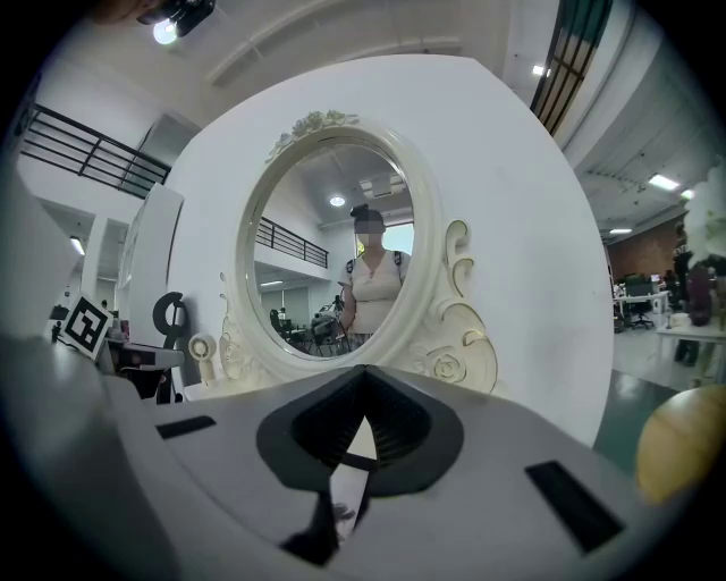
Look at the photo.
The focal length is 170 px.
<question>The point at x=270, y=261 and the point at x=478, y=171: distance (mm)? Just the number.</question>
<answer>493</answer>
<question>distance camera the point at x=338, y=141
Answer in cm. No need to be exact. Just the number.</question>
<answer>34</answer>
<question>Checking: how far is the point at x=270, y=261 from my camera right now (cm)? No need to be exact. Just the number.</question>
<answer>39</answer>
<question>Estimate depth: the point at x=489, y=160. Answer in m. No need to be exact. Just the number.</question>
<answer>0.25</answer>
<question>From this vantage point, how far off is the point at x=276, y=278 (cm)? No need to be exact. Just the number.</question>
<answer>38</answer>
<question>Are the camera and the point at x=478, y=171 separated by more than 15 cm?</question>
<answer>yes</answer>
